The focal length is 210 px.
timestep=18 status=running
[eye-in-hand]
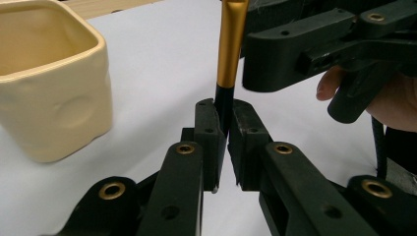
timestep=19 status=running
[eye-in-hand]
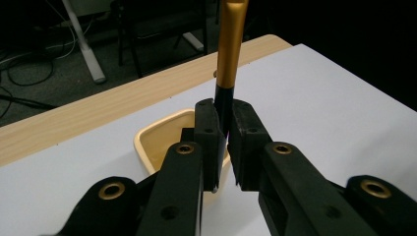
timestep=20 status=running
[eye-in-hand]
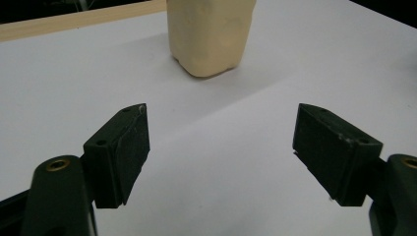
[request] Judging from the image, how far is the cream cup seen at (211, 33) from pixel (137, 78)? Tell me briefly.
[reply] Around 11.1cm.
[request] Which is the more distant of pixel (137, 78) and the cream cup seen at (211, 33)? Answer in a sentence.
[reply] I'd go with pixel (137, 78).
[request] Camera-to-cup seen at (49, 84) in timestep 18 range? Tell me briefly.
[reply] Depth: 13.9cm.
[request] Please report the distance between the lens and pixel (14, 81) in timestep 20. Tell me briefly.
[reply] Somewhere near 24.5cm.
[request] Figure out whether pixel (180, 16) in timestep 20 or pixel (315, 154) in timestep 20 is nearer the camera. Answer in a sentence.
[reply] Pixel (315, 154) in timestep 20 is closest.
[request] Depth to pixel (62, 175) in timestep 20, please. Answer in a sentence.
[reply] Its depth is about 6.4cm.
